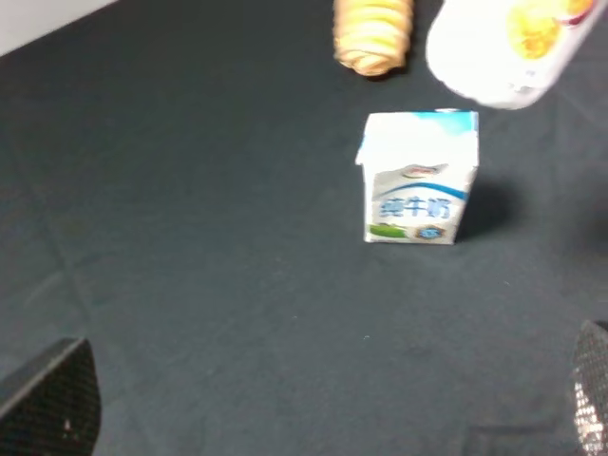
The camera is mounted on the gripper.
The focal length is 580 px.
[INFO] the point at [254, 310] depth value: 42.4 cm
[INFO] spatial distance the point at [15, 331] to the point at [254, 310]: 18.0 cm
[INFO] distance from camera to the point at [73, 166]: 49.8 cm
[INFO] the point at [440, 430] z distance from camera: 37.6 cm
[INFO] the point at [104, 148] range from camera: 50.3 cm
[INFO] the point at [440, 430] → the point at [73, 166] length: 35.9 cm
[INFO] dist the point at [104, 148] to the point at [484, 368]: 35.4 cm
